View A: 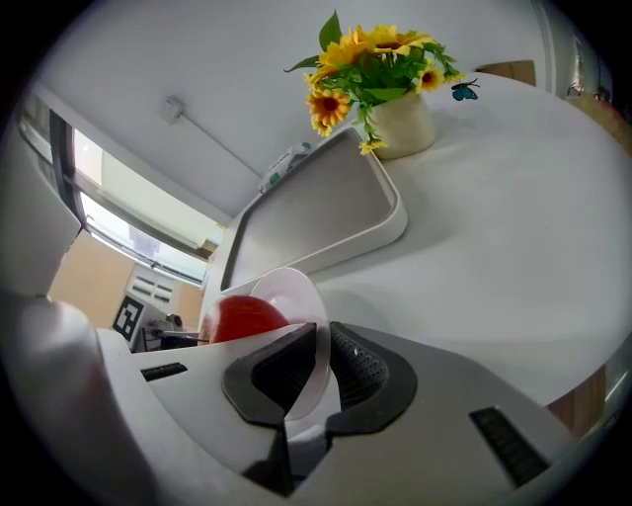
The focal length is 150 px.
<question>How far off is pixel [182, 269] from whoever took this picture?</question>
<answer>Looks like 1537 mm.</answer>
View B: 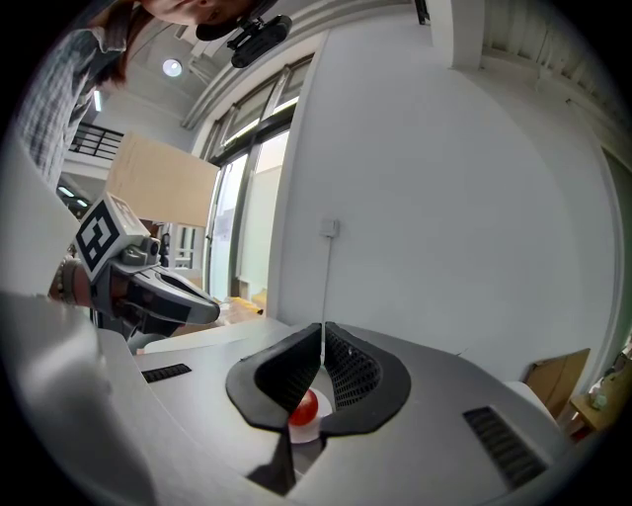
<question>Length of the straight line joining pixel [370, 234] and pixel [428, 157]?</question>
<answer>My estimate is 421 mm.</answer>
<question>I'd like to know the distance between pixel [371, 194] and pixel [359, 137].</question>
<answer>Approximately 332 mm.</answer>
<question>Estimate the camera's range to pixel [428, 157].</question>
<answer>Estimated at 485 mm.</answer>
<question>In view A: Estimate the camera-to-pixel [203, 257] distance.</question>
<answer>Somewhere near 1335 mm.</answer>
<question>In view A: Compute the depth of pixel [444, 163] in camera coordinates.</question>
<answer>Maybe 131 mm.</answer>
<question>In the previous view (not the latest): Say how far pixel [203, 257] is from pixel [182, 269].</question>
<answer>Around 645 mm, point to point.</answer>
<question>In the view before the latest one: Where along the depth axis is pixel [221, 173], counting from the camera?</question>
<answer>That's 531 mm.</answer>
